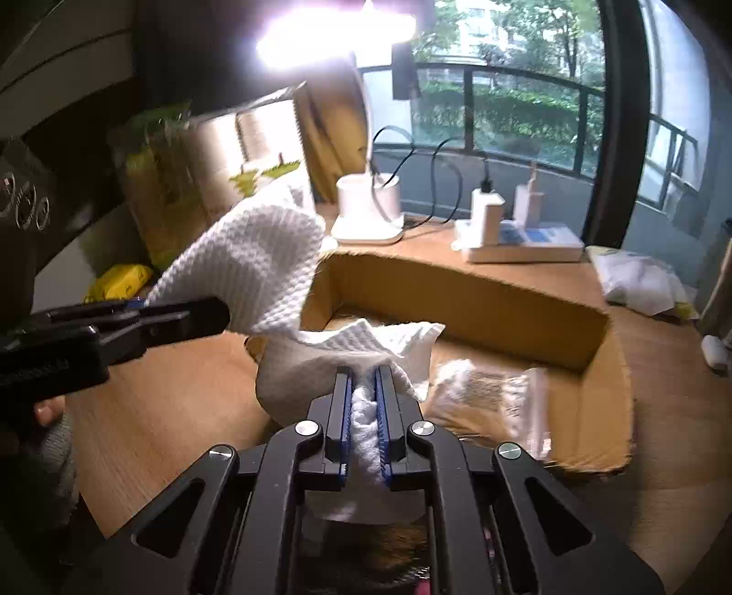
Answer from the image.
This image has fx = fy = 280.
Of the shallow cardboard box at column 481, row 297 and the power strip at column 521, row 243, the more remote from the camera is the power strip.
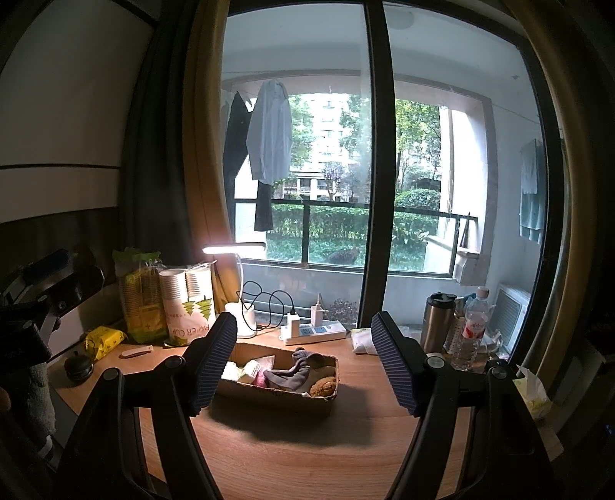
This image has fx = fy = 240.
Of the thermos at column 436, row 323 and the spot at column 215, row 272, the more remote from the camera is the spot at column 215, row 272.
